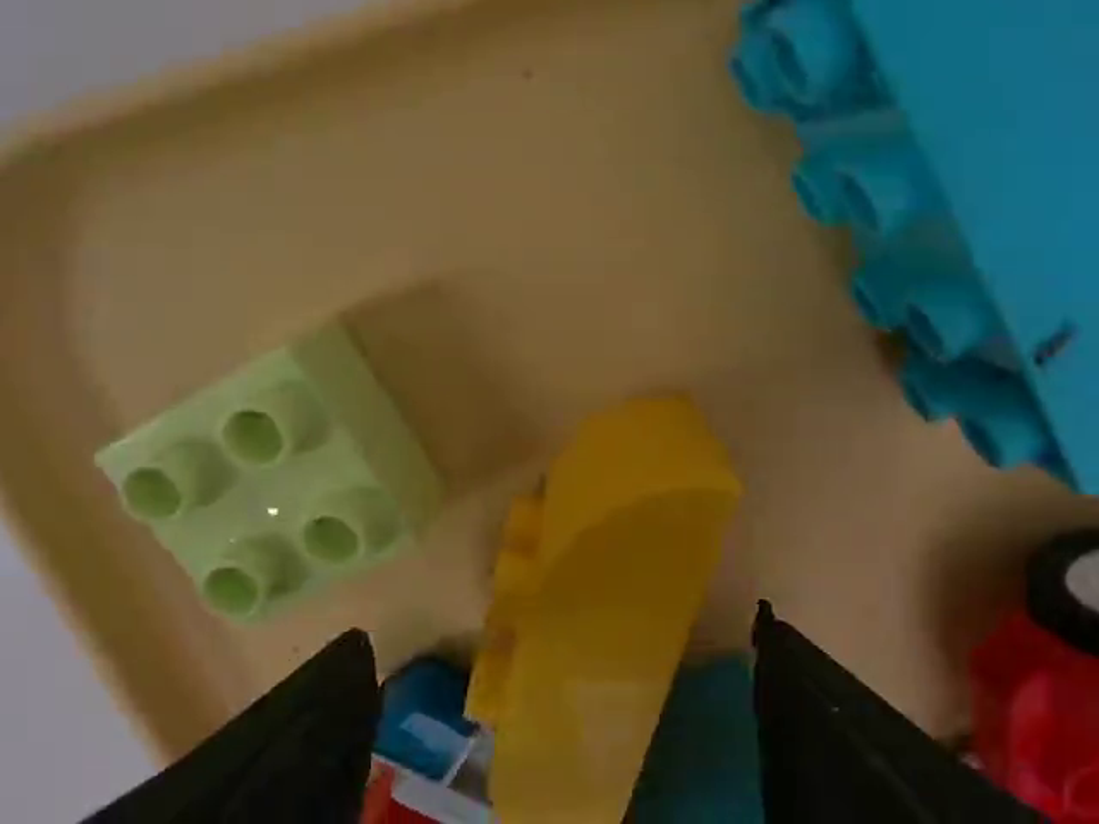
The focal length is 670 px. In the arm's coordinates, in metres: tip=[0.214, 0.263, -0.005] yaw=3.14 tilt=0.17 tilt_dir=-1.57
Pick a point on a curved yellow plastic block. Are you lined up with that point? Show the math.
Curved yellow plastic block: pixel (627, 586)
Going straight down, the gripper lands at: (567, 661)
Error right in the picture: about 0.007 m
Error up in the picture: about 0.017 m
Picture right, in the arm's axes = (cos(yaw), sin(yaw)) = (cos(3.14), sin(3.14)) = (-1.000, 0.002)
Picture up, in the arm's axes = (-sin(yaw), cos(yaw)) = (-0.002, -1.000)
Move = error right * picture right + error up * picture up = 0.007 * (-1.000, 0.002) + 0.017 * (-0.002, -1.000) = (-0.007, -0.017) m
Target = tip + move = (0.214, 0.263) + (-0.007, -0.017) = (0.207, 0.246) m
Distance to move = sqrt((-0.007)^2 + (-0.017)^2) = 0.018 m
Lined up (within 0.02 m)? 0.018 < 0.02, so yes
